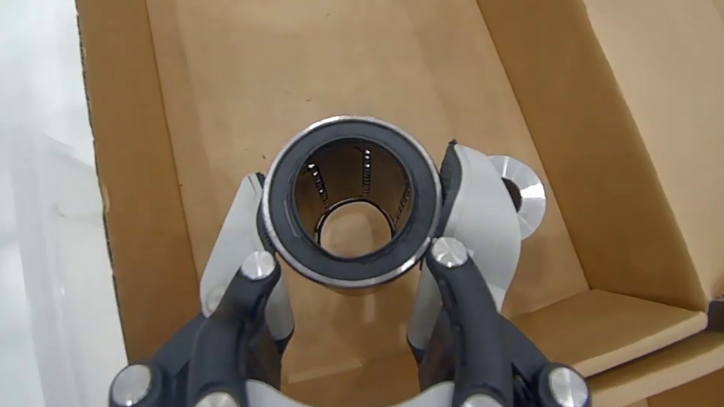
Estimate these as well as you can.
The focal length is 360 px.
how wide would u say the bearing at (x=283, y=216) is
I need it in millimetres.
52mm
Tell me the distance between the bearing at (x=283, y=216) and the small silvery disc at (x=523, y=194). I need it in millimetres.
101mm
